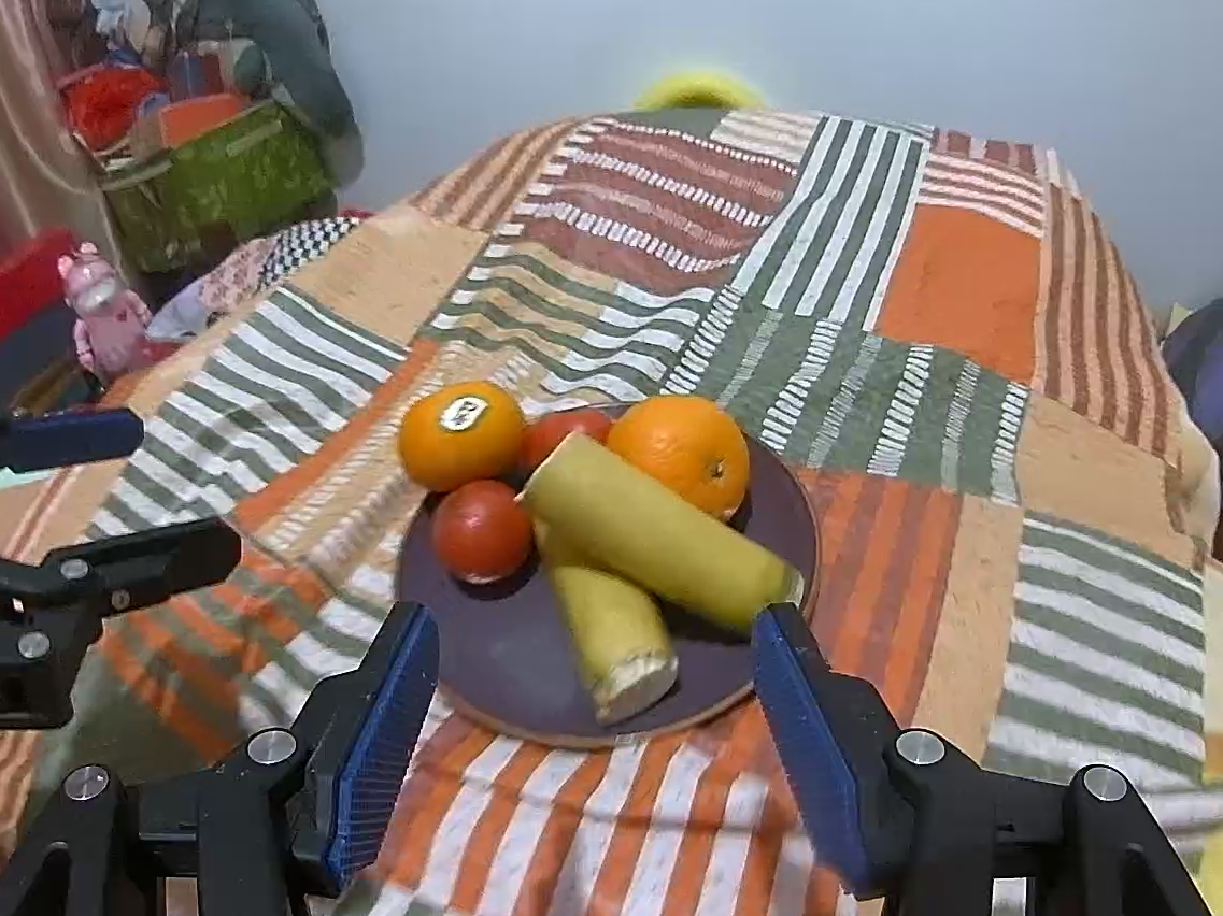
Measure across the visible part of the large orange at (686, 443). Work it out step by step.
True size ≈ 6.1 cm
Endpoints: (631, 408), (747, 482)
Size in the image = √((747 − 631)² + (482 − 408)²) = 138 px
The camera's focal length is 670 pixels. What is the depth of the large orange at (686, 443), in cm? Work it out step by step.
Distance = focal length × true size / size in the image = 670 × 6.1 / 138 = 29.6 cm
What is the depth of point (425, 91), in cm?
136.3
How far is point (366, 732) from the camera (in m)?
0.082
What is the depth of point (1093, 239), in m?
0.445
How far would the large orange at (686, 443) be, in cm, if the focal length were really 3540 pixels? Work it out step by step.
Distance = focal length × true size / size in the image = 3540 × 6.1 / 138 = 156.5 cm
